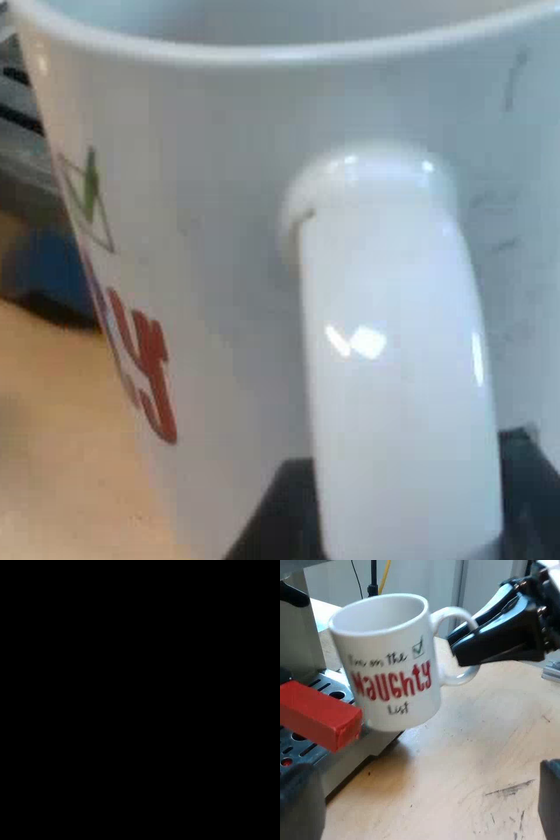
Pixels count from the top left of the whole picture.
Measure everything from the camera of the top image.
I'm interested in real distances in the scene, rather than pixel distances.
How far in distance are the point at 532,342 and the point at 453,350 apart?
59 millimetres

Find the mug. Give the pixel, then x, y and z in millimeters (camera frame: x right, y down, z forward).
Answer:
(337, 106), at (6, -18, 111)

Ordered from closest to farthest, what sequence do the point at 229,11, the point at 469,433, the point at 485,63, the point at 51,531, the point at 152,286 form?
the point at 469,433, the point at 485,63, the point at 152,286, the point at 229,11, the point at 51,531

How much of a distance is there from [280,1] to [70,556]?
0.614 feet

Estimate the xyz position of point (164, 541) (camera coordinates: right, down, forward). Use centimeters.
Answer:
(-3.2, 7.3, 30.5)

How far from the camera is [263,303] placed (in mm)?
127

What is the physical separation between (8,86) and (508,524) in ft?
0.991

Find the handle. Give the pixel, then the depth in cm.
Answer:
(402, 422), 8.9 cm

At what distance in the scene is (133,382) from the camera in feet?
0.506

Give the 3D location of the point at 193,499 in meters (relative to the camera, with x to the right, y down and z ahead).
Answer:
(-0.013, 0.033, 0.161)

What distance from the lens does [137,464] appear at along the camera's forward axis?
324 millimetres

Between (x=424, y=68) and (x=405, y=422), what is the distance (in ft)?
0.130

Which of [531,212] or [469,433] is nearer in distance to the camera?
[469,433]

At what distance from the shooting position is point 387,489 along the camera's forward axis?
89 millimetres

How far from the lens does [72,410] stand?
1.118 ft

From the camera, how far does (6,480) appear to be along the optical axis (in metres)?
0.327

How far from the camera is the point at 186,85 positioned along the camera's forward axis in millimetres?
113

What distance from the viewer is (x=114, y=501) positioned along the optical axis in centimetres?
31.6

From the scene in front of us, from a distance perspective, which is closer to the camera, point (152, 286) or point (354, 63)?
point (354, 63)
